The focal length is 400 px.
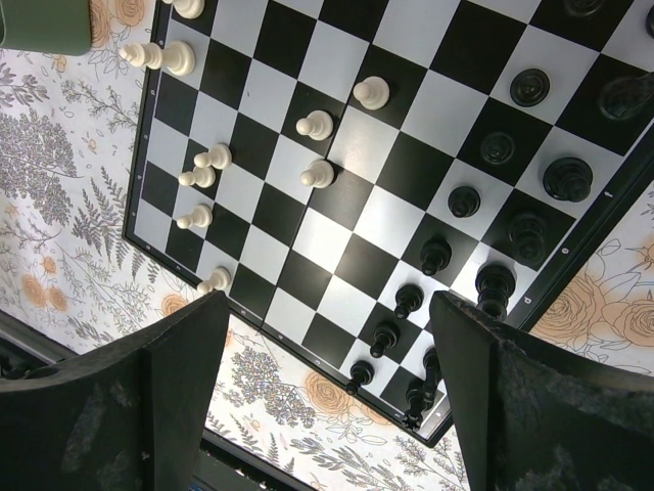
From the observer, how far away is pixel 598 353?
0.710 feet

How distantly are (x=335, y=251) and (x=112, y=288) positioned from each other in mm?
251

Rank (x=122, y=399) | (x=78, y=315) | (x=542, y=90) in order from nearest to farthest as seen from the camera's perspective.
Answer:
(x=122, y=399), (x=542, y=90), (x=78, y=315)

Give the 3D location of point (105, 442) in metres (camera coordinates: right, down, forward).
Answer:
(-0.040, 0.034, 0.070)

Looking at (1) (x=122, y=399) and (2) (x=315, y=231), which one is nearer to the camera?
(1) (x=122, y=399)

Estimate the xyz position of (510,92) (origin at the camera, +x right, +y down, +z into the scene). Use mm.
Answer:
(80, -70, 178)

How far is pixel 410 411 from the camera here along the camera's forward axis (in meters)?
0.233

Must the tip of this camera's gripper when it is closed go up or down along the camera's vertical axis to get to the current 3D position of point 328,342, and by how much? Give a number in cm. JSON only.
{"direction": "down", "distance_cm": 4.3}

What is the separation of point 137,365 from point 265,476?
34.7cm

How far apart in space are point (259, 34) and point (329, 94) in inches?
2.13

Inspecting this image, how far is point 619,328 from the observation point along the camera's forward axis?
0.208 metres

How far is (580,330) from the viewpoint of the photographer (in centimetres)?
21.7

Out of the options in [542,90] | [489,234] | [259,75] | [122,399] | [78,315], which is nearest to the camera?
[122,399]

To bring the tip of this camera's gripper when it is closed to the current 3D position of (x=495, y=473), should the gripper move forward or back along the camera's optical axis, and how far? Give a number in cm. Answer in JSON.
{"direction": "back", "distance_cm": 5.7}

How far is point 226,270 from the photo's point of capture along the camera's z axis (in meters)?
0.288

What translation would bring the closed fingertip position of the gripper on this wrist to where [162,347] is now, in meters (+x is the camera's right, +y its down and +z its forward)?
(-0.038, 0.003, -0.056)

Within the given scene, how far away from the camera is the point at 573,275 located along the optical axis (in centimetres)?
19.5

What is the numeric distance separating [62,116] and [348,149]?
0.268m

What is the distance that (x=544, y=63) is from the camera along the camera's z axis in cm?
17.2

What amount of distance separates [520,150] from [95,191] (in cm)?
33.5

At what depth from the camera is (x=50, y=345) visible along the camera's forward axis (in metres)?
0.461

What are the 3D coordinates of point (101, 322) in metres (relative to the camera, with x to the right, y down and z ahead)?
(-0.233, 0.074, 0.404)

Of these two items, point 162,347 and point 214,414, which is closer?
point 162,347

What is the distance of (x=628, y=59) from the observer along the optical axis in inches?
6.33

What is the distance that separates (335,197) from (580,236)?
0.416 feet

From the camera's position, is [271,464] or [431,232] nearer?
[431,232]

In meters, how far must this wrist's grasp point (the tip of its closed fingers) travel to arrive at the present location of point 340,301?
0.107
